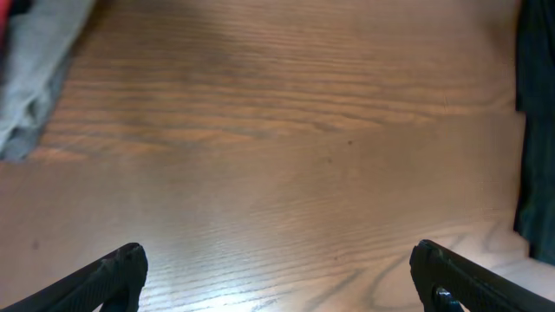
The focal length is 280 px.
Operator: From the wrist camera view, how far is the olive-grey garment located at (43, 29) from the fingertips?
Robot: roughly 24.2 centimetres
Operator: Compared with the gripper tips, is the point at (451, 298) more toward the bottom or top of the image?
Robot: bottom
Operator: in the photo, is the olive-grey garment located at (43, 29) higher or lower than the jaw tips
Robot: higher
